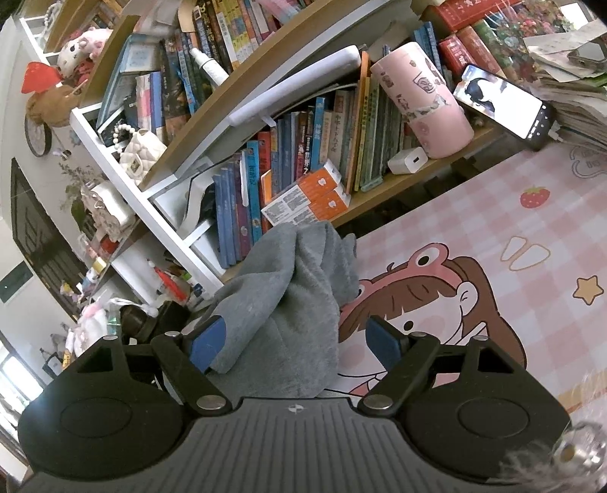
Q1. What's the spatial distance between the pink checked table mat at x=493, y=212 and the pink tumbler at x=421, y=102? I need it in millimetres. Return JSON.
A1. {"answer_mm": 174}

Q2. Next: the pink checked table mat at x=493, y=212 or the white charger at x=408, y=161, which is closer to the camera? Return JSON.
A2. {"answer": "pink checked table mat"}

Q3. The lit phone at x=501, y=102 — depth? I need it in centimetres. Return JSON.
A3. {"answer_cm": 27.3}

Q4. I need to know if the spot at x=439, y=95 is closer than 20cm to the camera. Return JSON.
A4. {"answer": false}

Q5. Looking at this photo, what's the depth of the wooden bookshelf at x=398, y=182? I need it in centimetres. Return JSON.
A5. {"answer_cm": 39.6}

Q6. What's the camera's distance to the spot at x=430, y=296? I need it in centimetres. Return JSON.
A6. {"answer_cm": 23.1}

